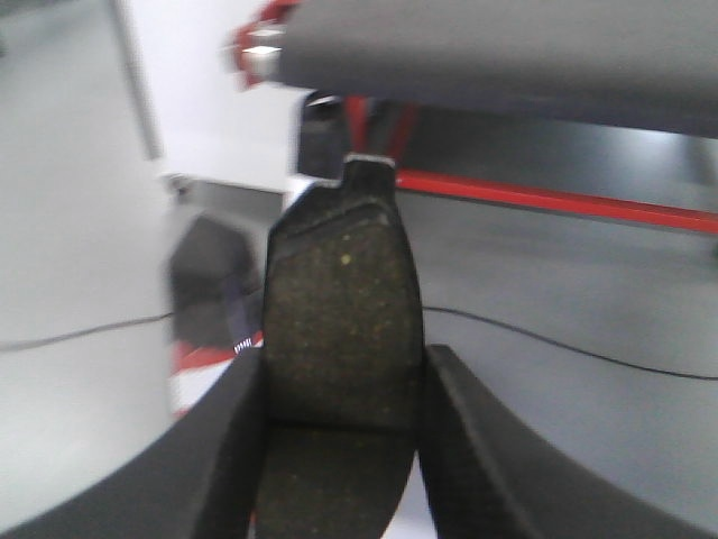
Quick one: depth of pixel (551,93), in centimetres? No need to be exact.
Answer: 75 centimetres
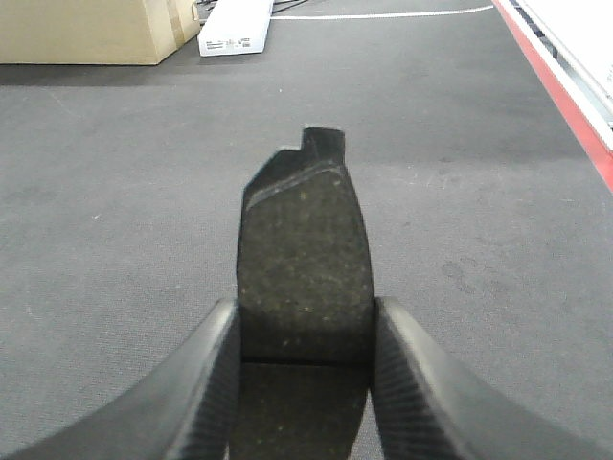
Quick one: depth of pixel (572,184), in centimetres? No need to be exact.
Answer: 55 centimetres
